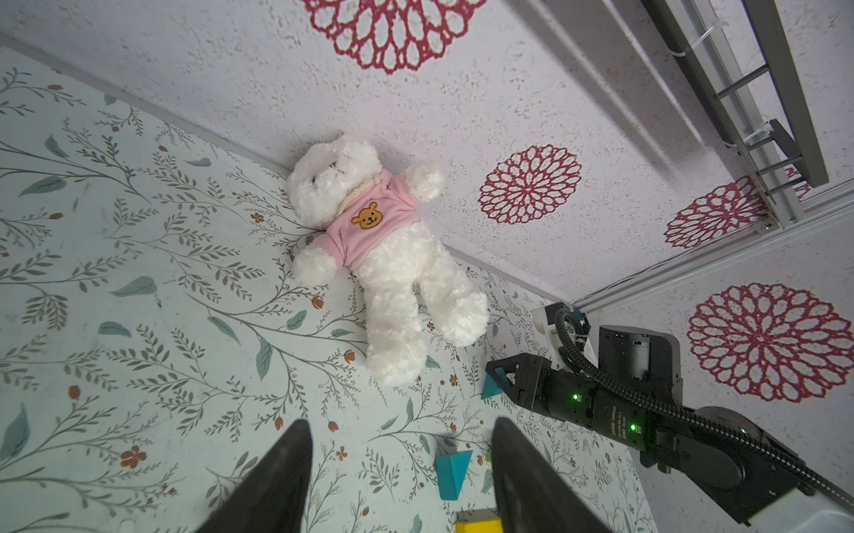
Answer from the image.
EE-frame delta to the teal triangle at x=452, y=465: Right by 53 millimeters; down by 264 millimeters; forward by 147 millimeters
